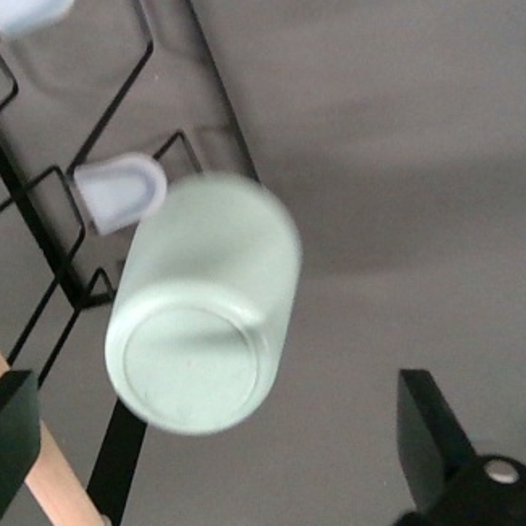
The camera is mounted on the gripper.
Q: Tell me the width of the cup at (x=212, y=271) in the real world.
[a] 1.6 inches
[b] 2.6 inches
A: b
Q: Could you estimate how far the cup at (x=212, y=271) is from the camera?
[a] 5.5 inches
[b] 9.0 inches
A: b
